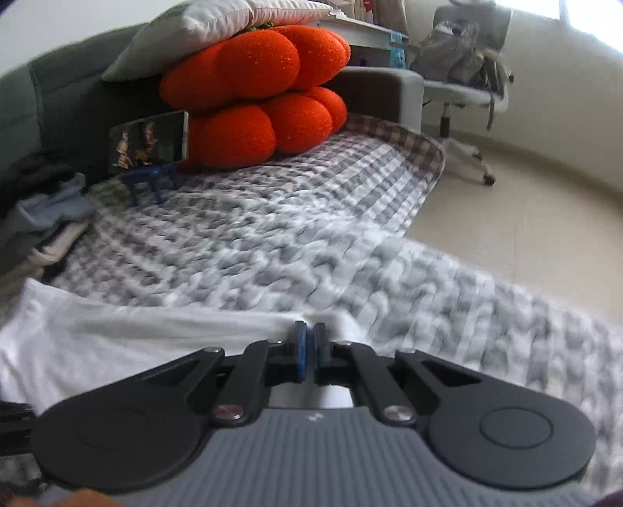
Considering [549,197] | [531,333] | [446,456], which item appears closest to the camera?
[446,456]

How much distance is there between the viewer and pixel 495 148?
157.7 centimetres

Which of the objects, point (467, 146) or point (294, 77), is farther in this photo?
point (467, 146)

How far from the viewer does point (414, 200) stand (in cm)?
47.0

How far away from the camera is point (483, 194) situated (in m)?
1.129

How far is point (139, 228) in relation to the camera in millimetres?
318

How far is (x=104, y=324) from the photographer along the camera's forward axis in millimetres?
171

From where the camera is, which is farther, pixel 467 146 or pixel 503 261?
pixel 467 146

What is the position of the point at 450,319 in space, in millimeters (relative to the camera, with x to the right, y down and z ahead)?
(89, 39, 170)

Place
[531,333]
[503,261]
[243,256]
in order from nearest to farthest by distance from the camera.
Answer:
1. [531,333]
2. [243,256]
3. [503,261]

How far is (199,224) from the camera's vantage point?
0.311 metres

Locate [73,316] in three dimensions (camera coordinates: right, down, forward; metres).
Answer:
(-0.221, 0.053, 0.196)

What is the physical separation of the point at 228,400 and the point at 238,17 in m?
0.510

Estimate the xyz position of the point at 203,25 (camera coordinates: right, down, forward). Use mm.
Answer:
(-157, -335, 293)

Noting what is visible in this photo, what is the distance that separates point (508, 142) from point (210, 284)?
2.064 meters

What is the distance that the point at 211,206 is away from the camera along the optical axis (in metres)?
0.330

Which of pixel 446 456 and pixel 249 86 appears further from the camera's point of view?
pixel 249 86

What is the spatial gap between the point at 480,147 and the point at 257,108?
1803 mm

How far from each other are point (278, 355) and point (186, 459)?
0.186 feet

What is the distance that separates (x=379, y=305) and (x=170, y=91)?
48.2cm

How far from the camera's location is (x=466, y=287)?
190 mm

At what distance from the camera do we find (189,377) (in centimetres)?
6.9

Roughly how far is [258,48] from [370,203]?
28.5 centimetres
